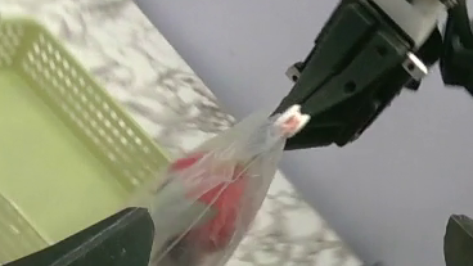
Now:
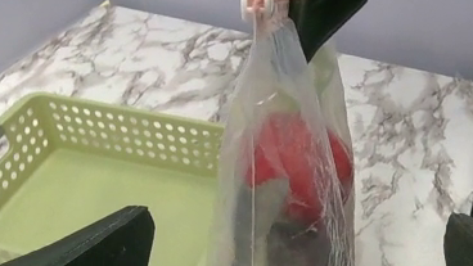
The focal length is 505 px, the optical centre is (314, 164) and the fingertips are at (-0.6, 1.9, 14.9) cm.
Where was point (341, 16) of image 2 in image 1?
[306, 142]
